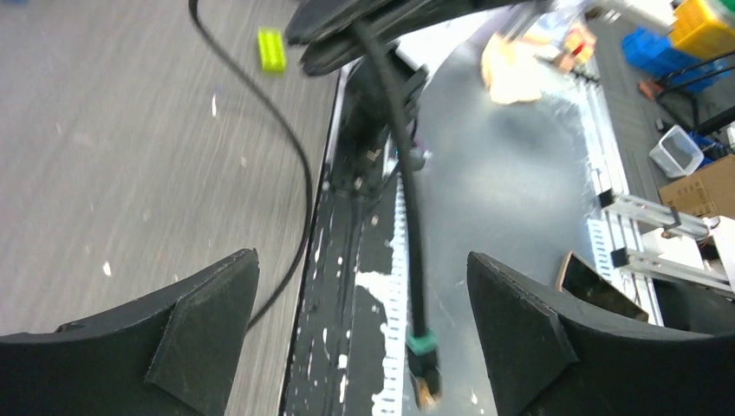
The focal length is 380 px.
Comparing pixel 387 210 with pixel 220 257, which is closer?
pixel 220 257

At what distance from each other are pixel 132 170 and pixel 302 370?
0.943ft

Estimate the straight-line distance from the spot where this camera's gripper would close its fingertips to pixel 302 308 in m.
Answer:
0.29

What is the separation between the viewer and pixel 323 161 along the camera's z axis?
51.0cm

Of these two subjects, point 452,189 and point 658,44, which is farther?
point 658,44

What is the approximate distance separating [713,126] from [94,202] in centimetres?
352.8

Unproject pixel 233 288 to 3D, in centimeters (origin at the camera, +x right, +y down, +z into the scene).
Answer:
(-4.4, 2.5, 12.2)

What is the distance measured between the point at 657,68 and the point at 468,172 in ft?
10.72

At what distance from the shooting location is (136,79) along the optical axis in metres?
0.46

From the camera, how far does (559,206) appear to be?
63.4cm

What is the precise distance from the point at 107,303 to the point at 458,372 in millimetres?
385

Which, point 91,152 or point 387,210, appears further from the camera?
point 387,210

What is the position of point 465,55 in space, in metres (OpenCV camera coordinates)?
(0.188, -0.297, 0.717)

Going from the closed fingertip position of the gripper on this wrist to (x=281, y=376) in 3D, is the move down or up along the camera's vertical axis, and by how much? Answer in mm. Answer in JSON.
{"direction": "down", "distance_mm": 152}

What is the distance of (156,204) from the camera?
0.41 meters

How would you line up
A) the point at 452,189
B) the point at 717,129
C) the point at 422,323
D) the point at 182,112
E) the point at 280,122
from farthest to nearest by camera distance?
the point at 717,129 > the point at 452,189 > the point at 280,122 > the point at 182,112 > the point at 422,323

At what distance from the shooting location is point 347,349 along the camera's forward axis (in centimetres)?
41.4

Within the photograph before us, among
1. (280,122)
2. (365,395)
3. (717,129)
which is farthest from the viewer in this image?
(717,129)

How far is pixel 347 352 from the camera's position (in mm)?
413

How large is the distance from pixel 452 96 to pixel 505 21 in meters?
0.19

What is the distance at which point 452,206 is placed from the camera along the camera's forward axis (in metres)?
0.55

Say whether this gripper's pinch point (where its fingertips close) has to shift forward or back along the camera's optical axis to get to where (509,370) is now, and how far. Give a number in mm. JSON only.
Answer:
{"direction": "back", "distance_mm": 45}

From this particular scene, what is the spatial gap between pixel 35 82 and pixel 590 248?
79.8 cm

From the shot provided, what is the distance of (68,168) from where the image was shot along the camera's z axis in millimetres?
390

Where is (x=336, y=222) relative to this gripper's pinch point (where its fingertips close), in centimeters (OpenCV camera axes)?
(-3.6, -0.3, 32.6)

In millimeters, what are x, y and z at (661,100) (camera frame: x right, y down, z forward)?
(2227, -834, 2799)

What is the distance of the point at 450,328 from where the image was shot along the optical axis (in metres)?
0.47
